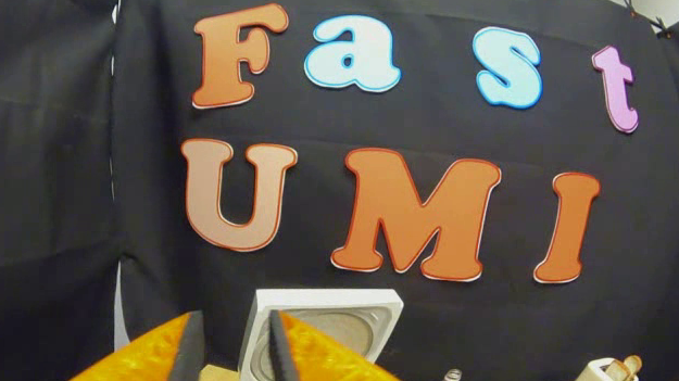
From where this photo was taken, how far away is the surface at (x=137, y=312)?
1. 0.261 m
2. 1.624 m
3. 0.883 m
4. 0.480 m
3.
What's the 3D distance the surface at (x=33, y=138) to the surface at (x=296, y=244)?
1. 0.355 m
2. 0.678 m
2.
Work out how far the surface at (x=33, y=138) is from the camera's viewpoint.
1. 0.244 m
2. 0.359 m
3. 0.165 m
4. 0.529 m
4.
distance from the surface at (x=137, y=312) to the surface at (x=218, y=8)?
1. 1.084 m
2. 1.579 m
1.
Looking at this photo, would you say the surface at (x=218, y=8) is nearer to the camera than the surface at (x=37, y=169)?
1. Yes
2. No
2.
